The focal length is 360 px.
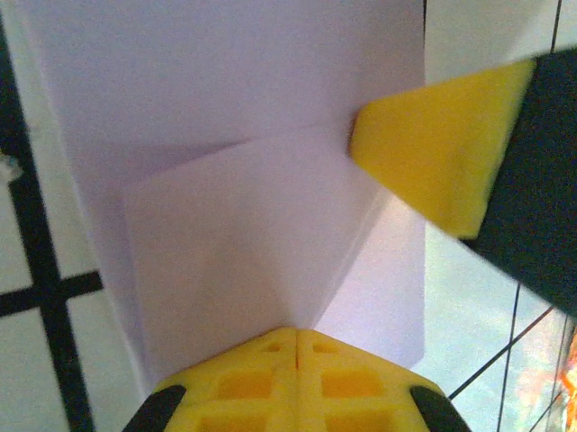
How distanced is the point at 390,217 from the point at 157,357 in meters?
0.07

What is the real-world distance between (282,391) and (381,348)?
69mm

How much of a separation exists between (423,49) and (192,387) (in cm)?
10.6

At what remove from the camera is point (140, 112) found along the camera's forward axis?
6.2cm

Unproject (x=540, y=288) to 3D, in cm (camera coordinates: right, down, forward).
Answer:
(4.6, 1.3, 6.4)

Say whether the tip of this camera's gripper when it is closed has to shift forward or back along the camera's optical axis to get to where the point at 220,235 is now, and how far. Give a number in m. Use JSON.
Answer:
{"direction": "back", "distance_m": 0.018}

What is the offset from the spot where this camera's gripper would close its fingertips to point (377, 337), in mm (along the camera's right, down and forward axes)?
(29, 6, 24)

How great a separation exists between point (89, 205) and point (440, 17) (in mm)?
109

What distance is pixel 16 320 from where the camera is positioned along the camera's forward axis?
0.06 meters

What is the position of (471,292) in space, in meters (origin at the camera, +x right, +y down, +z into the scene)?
(0.081, 0.033, 0.155)

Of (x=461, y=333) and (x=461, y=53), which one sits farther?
(x=461, y=333)

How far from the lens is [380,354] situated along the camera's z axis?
0.12 m

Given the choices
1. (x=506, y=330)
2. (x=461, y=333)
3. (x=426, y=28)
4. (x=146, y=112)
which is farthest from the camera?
(x=506, y=330)

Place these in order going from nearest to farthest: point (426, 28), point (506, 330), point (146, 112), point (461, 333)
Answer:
point (146, 112), point (426, 28), point (461, 333), point (506, 330)

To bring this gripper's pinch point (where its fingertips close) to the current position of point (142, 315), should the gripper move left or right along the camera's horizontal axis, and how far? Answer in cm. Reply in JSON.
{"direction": "left", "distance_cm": 2.9}

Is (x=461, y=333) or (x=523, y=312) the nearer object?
(x=461, y=333)

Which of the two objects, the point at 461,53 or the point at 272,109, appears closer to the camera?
the point at 272,109

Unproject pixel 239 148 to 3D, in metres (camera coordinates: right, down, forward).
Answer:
(-0.010, -0.015, 0.074)

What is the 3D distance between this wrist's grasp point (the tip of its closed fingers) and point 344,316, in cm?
2.1

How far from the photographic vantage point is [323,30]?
8.1 centimetres

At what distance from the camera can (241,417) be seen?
59mm

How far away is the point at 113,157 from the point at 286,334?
2.16 inches

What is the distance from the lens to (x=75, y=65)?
55mm

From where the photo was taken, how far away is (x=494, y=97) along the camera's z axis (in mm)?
62

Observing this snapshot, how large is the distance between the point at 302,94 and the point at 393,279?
6.8cm

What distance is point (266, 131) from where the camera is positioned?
7.8 centimetres

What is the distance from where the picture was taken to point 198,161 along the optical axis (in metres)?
0.07
